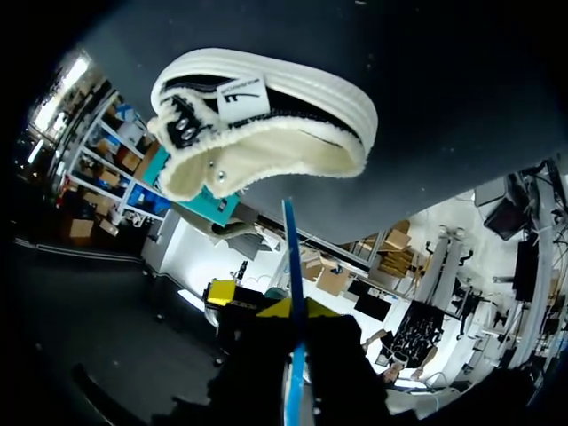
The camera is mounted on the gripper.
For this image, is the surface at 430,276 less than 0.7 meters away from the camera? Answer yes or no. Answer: no
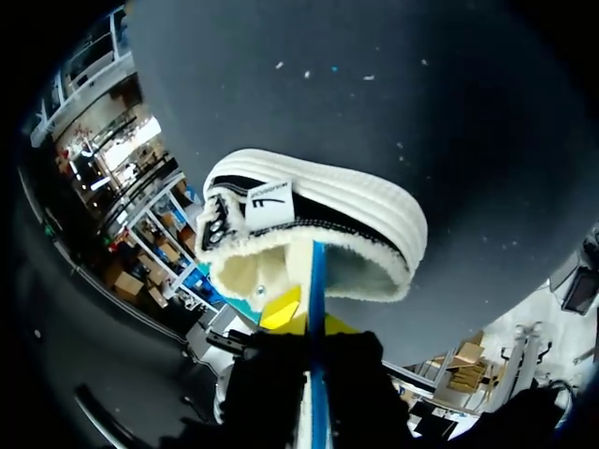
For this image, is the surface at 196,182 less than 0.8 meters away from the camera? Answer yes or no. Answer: yes
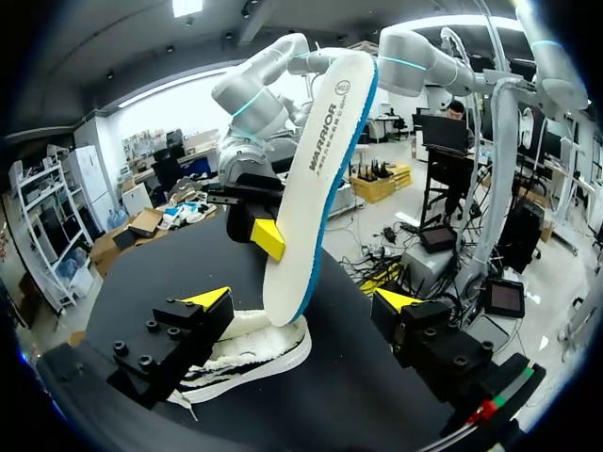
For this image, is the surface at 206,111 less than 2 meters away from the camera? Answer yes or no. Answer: no
